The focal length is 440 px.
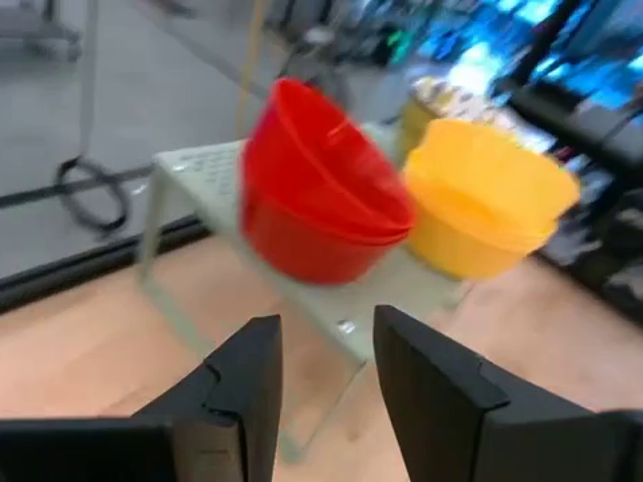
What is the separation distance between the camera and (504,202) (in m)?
0.28

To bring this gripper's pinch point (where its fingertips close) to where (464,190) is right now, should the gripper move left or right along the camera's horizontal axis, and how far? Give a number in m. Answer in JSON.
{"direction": "right", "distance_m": 0.087}

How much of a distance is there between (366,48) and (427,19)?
595mm

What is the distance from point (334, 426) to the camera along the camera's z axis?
347mm

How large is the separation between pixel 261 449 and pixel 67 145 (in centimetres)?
217.4

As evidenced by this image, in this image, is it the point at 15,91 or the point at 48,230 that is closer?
the point at 48,230

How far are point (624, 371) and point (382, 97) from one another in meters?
3.51

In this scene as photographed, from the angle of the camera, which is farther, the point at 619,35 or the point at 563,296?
the point at 619,35

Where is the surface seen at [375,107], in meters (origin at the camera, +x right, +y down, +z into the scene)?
(0.425, -1.067, 3.536)

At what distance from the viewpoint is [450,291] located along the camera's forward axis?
31.3 centimetres

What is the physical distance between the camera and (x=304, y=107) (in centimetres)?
25.6

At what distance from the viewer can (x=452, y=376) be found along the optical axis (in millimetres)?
70

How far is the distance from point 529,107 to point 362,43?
354.0 centimetres

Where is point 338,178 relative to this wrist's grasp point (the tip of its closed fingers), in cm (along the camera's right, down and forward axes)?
(0.9, -5.9, 16.2)

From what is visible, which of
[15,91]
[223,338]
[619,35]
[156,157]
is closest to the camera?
[156,157]

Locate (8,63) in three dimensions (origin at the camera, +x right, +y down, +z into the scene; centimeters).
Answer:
(-167.5, -95.4, 217.5)

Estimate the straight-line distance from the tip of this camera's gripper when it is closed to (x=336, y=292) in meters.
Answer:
0.15

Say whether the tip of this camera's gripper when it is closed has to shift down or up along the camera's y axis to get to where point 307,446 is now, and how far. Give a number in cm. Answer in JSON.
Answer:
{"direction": "down", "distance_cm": 13.4}

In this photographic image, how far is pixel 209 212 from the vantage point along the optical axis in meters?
0.28

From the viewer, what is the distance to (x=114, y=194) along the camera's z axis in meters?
1.74

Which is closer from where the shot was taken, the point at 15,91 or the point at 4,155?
the point at 4,155

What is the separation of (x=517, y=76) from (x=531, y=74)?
0.093ft

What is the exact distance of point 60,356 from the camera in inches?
11.73

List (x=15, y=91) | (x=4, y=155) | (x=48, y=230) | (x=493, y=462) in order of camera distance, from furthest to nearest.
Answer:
1. (x=15, y=91)
2. (x=4, y=155)
3. (x=48, y=230)
4. (x=493, y=462)

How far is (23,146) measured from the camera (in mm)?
1744

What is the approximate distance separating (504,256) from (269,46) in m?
4.02

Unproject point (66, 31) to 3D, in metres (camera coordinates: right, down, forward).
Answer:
(-1.442, -1.187, 2.328)
